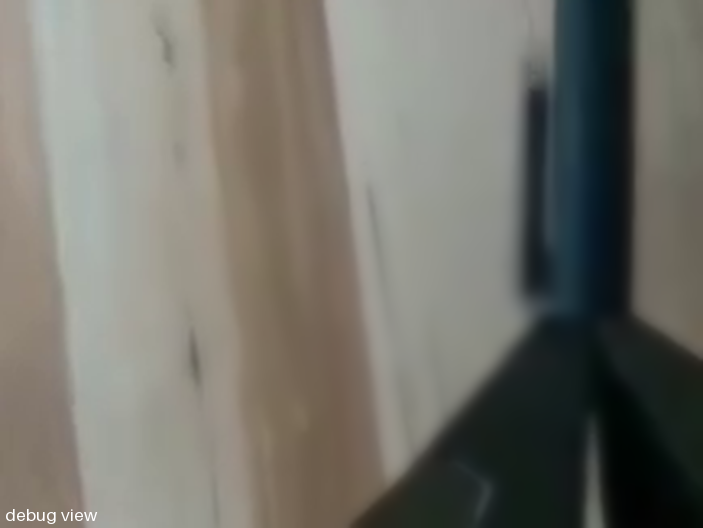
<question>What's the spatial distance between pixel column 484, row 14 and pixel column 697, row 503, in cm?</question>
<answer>9.2 cm</answer>
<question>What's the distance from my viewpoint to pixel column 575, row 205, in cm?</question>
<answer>12.4 cm</answer>
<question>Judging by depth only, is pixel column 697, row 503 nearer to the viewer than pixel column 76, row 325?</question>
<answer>yes</answer>
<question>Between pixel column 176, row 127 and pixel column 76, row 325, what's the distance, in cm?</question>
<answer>3.3 cm</answer>
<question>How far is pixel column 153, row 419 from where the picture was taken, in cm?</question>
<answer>15.9 cm</answer>
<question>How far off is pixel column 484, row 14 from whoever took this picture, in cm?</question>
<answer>14.4 cm</answer>
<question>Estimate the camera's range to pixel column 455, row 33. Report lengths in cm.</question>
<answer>14.5 cm</answer>
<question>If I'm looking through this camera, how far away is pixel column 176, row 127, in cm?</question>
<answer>15.7 cm</answer>
